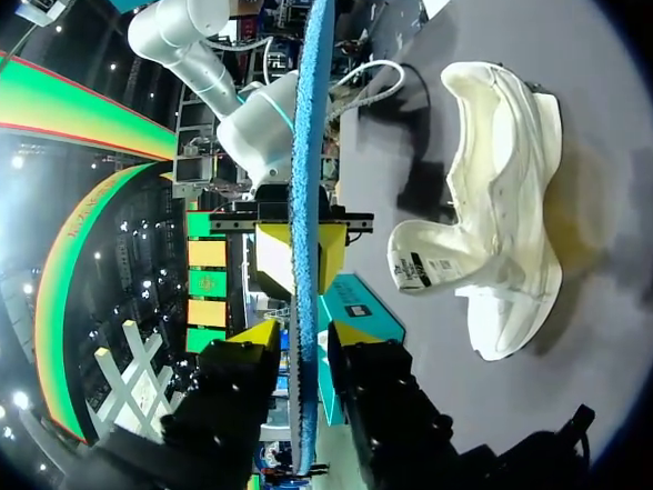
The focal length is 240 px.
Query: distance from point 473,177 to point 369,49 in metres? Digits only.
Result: 2.92
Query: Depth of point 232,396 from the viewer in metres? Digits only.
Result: 0.06
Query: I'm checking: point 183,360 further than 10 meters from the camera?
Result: nope
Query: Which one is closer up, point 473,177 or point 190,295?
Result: point 473,177
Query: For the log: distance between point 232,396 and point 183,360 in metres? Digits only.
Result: 8.42
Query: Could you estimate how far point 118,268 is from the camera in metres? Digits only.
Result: 3.83
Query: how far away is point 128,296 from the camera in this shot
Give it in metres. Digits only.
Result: 4.15
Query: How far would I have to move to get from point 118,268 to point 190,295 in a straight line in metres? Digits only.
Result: 2.74
